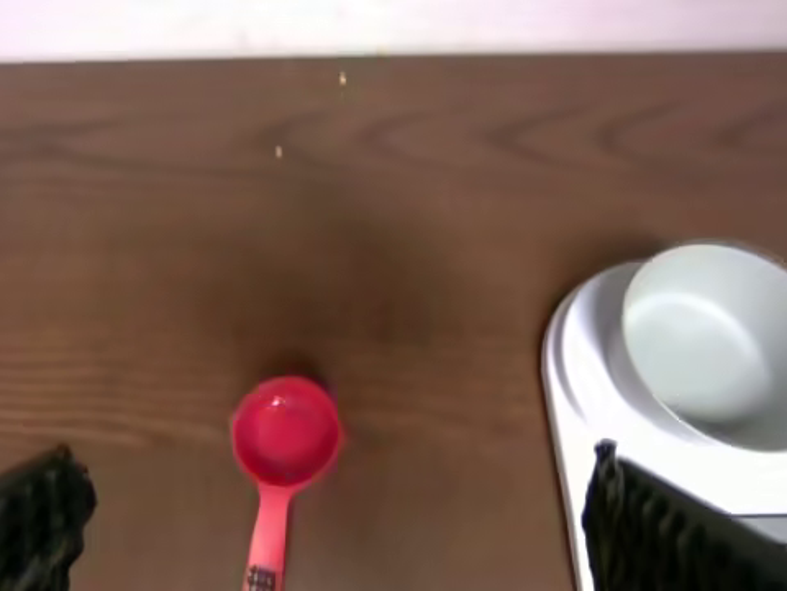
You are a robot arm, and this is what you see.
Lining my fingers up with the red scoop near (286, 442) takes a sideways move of 3.4 cm left.
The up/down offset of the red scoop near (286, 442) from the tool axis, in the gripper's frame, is 15.5 cm down.
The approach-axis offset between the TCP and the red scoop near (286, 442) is 18.7 cm.
